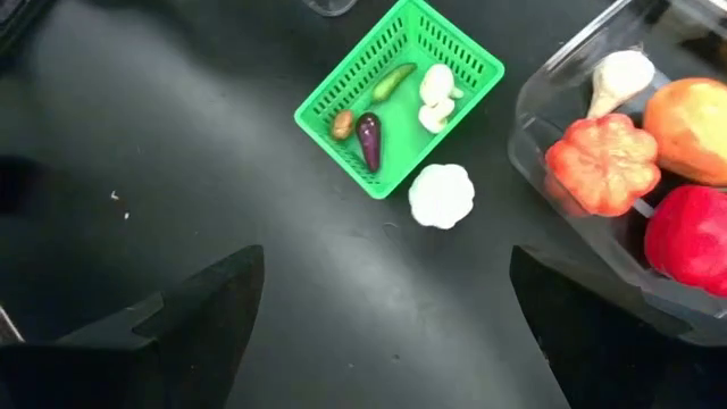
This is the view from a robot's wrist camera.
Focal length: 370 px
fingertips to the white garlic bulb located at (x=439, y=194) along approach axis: 21.0 centimeters
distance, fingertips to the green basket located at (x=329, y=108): 27.4 centimeters
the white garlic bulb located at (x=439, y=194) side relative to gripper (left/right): right
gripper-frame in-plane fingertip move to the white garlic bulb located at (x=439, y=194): right by 5.7 centimeters, down by 5.1 centimeters
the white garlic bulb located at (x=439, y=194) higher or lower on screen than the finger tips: higher
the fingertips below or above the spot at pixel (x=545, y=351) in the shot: above
